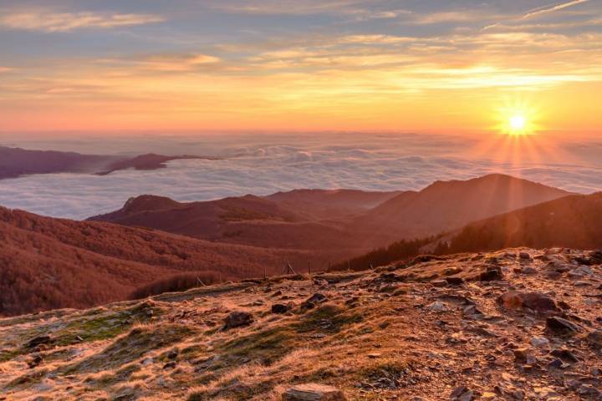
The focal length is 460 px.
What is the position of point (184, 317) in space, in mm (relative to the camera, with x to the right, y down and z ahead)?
(-4457, 4457, 17469)

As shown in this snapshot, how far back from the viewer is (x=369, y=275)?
20906mm

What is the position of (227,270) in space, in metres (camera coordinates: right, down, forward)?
(-9.39, 8.86, 58.03)

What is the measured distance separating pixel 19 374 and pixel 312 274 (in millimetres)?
14433

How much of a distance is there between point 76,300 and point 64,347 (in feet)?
93.0

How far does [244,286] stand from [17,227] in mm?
58665

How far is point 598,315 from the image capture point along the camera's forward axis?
10.2m

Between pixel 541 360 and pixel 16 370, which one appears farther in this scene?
pixel 16 370

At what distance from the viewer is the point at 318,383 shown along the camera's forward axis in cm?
772

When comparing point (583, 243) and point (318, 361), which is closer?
point (318, 361)

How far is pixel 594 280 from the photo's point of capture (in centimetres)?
1277

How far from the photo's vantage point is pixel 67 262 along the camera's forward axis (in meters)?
53.3

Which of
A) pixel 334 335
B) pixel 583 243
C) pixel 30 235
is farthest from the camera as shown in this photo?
pixel 30 235

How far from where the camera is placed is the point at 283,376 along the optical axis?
8750 millimetres

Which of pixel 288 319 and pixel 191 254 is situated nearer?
pixel 288 319

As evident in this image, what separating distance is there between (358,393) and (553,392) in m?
3.00

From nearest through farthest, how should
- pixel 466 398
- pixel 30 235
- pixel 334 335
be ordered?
pixel 466 398
pixel 334 335
pixel 30 235

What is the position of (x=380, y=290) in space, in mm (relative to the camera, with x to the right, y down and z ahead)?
(2629, 2991, 15211)

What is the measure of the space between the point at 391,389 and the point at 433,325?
3367 millimetres

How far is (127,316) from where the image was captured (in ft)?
68.2

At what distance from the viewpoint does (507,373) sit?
303 inches

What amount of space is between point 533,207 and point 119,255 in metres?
55.1

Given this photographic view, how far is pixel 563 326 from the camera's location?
9250mm
